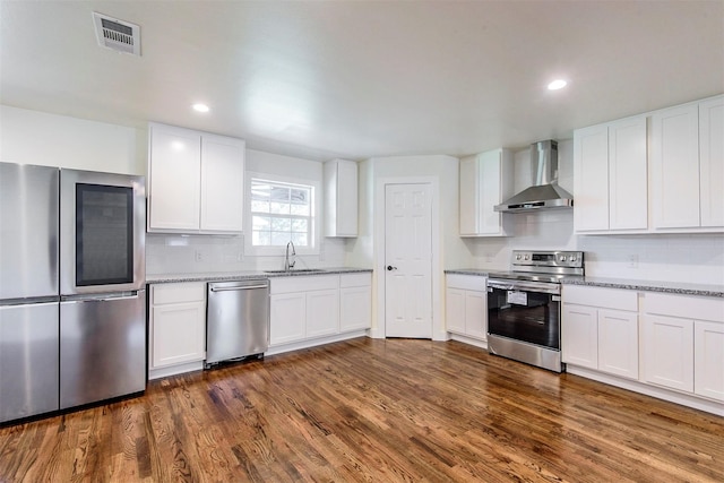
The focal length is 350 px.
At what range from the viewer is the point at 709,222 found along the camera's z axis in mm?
2779

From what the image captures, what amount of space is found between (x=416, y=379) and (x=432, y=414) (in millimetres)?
672

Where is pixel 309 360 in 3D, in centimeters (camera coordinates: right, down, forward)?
(-57, 130, 378)

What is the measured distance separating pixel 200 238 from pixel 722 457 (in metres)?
4.61

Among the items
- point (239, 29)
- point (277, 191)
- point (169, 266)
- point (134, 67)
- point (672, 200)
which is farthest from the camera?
point (277, 191)

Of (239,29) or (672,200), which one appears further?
(672,200)

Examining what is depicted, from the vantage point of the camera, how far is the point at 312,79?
8.20ft

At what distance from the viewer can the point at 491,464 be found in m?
1.96

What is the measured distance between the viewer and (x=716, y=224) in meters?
2.75

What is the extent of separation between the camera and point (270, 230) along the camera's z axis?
459 cm

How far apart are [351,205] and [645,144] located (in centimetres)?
325

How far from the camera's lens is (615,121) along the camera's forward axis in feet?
10.7

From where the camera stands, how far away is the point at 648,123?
310cm

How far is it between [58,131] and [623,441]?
515 cm

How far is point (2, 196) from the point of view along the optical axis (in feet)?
7.88

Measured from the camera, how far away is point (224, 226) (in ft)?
12.5

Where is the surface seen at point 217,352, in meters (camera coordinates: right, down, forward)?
(-1.46, 1.12, 3.50)

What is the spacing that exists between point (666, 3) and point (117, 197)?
3771 mm

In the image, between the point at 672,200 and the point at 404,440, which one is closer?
the point at 404,440

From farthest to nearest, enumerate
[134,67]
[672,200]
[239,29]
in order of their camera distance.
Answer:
[672,200]
[134,67]
[239,29]

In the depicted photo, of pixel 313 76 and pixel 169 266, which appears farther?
pixel 169 266

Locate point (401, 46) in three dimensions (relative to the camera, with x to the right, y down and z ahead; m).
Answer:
(0.24, -1.18, 2.09)

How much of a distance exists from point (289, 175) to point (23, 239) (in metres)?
2.80
